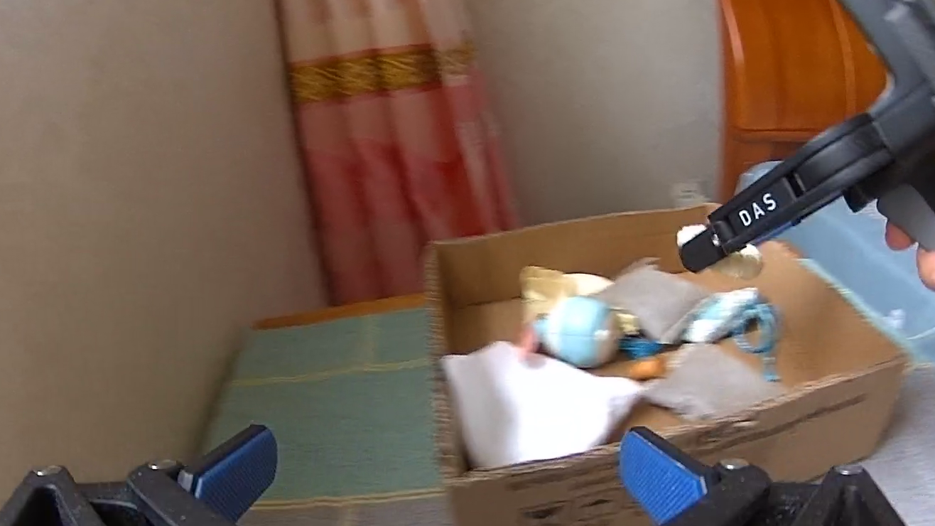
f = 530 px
Between the grey pouch at <646, 291> and the cardboard box, the one that lies farther from the camera is the grey pouch.
The estimated width of the blue round toy is 5.0 cm.
The camera sees the blue round toy at a depth of 32.4 cm.
